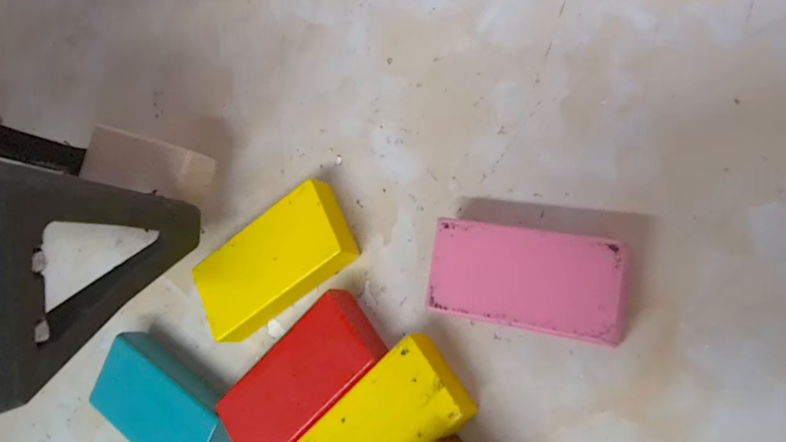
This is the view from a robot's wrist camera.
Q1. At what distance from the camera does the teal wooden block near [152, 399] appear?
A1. approximately 25.6 centimetres

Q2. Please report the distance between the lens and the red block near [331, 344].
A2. approximately 23.1 centimetres

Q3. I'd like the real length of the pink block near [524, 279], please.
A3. approximately 6.2 centimetres

